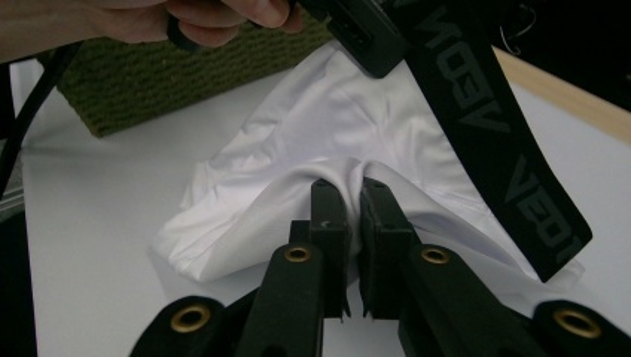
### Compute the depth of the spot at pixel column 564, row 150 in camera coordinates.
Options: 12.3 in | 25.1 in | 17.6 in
12.3 in

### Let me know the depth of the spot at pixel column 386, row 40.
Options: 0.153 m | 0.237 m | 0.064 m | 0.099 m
0.153 m

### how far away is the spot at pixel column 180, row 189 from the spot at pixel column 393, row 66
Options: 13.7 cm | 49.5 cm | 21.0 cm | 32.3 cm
21.0 cm

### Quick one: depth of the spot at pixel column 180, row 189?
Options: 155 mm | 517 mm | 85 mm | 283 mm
283 mm

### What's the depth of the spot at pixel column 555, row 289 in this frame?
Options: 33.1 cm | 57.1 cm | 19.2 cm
19.2 cm

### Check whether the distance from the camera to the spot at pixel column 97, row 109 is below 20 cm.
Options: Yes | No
No

